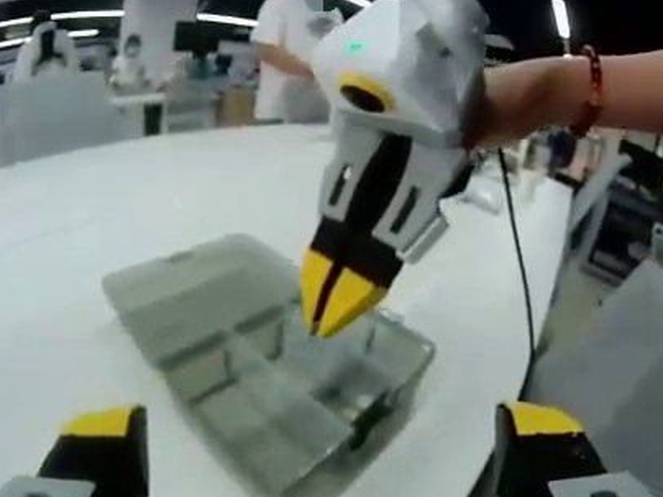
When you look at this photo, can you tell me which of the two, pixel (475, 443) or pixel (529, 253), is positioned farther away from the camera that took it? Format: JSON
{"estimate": "pixel (529, 253)"}
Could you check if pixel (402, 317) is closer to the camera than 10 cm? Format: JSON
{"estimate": false}
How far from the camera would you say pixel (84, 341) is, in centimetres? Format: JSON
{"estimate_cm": 24.6}
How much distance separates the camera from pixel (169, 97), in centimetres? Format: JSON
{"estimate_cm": 263.8}
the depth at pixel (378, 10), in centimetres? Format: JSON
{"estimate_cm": 13.2}
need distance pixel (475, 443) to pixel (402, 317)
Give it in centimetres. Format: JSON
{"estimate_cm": 16.0}
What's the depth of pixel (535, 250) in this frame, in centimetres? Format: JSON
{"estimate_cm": 59.3}
